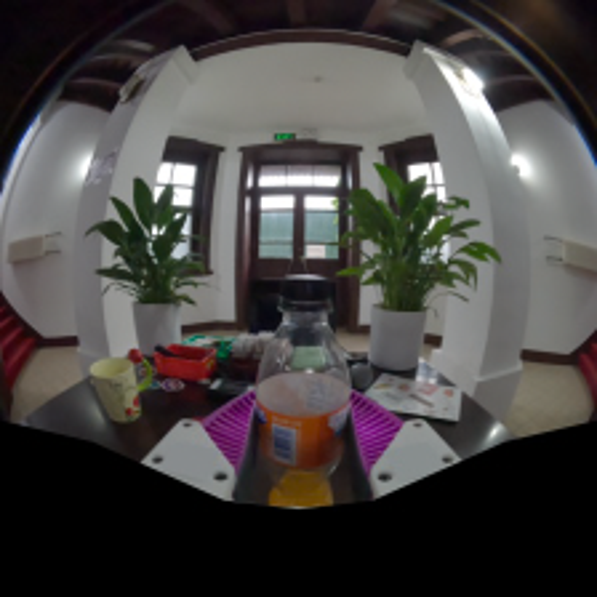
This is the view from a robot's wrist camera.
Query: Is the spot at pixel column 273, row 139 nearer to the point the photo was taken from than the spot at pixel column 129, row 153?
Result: no
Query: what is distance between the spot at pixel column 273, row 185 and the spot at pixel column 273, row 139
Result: 808 mm
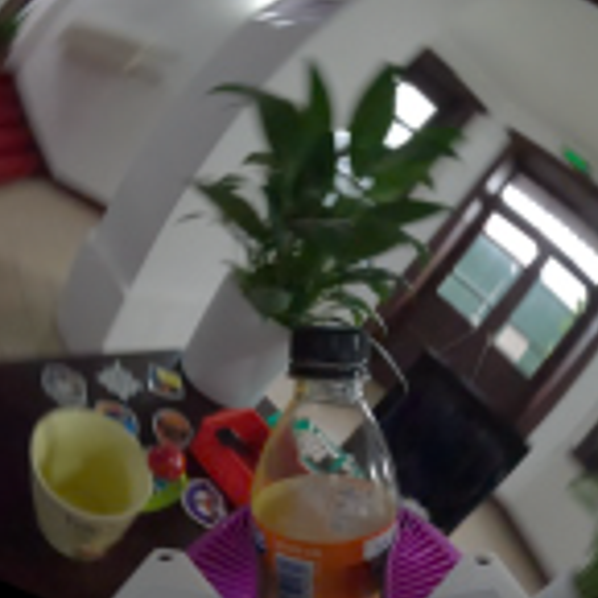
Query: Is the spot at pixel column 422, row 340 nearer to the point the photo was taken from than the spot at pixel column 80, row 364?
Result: no
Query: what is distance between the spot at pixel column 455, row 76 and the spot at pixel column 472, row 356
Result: 2777 mm
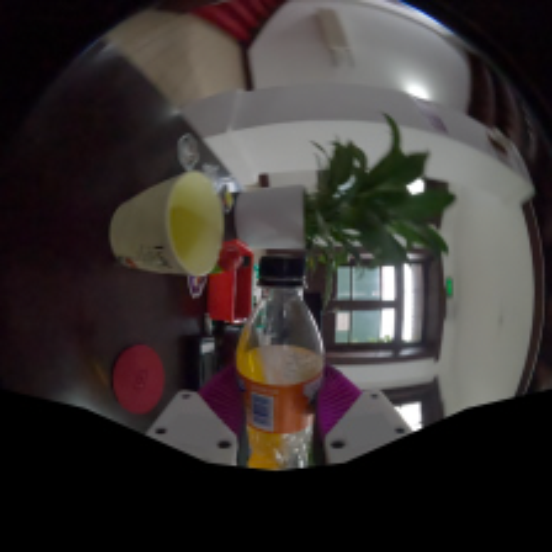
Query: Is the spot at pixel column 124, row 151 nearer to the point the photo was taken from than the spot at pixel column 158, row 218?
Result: no
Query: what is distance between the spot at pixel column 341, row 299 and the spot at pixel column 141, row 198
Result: 3502 mm
